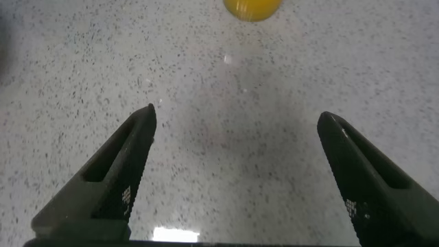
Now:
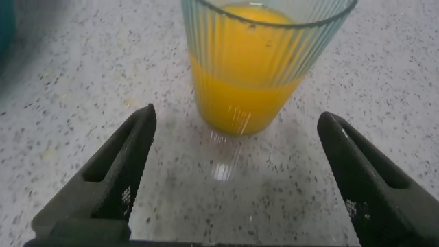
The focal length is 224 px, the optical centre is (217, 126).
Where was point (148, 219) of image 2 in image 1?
[178, 55]
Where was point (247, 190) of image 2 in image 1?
[240, 53]
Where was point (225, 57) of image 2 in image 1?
out of view
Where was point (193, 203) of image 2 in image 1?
[205, 52]
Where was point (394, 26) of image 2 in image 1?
out of view
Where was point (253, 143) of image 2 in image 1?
[252, 27]
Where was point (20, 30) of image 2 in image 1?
out of view
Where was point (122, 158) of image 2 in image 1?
on the gripper
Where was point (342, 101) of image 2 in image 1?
[330, 13]
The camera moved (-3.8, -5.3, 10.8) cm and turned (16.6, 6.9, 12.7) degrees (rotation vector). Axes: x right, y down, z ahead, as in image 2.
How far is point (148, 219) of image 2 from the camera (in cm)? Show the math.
Match in image 1: (178, 55)
Lens distortion: small
With the camera's turn undone = (178, 55) rotated by (-16.6, -6.9, -12.7) degrees = (144, 134)
Shift in y = 134 - 219 = -85 px
Pixels from centre = 134 - 126 = 8 px
Depth = (focal length × move down - pixels from centre × move ahead) / shift = (224 × (-5.3) - 8 × 10.8) / (-85) = (-1187.2 - 86.4) / (-85) = -1273.6 / (-85) = 15.0 cm
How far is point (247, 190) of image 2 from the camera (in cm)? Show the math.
Match in image 1: (240, 53)
Lens distortion: small
With the camera's turn undone = (240, 53) rotated by (-16.6, -6.9, -12.7) degrees = (204, 120)
Shift in y = 120 - 190 = -70 px
Pixels from centre = 120 - 126 = -6 px
Depth = (focal length × move down - pixels from centre × move ahead) / shift = (224 × (-5.3) - (-6) × 10.8) / (-70) = (-1187.2 - (-64.8)) / (-70) = -1122.4 / (-70) = 16.0 cm
